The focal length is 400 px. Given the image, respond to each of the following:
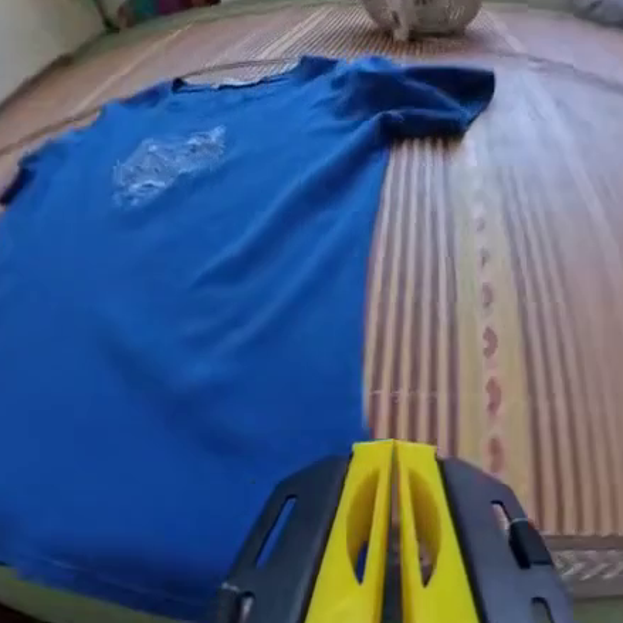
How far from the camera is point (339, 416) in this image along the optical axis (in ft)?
1.131

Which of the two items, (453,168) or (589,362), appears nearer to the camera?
(589,362)

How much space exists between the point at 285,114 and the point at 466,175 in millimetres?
368

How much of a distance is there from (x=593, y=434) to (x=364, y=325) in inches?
9.66

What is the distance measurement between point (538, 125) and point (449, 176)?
271mm

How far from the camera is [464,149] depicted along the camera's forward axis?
59.2cm

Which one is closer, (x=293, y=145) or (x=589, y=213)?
(x=589, y=213)

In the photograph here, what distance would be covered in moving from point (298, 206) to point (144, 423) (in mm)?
326

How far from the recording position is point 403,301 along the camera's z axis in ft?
1.363

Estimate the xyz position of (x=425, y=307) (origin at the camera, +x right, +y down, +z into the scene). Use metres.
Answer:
(0.115, -0.007, 0.406)

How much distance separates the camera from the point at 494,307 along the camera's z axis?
390 millimetres

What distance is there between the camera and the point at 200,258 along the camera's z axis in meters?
0.515

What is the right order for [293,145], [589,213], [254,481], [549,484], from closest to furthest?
[549,484] → [254,481] → [589,213] → [293,145]

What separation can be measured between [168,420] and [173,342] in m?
0.092

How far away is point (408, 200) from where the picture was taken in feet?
1.709

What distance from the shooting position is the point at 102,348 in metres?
0.461

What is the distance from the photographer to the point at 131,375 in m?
0.427

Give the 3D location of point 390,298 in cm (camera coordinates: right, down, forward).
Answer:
(8.2, -1.5, 42.1)

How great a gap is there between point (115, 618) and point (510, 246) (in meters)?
0.598

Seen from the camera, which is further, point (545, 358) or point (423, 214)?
point (423, 214)

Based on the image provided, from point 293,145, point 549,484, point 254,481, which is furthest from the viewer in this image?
point 293,145

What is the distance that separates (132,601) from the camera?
0.291m

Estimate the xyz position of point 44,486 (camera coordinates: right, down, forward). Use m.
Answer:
(-0.308, 0.162, 0.371)
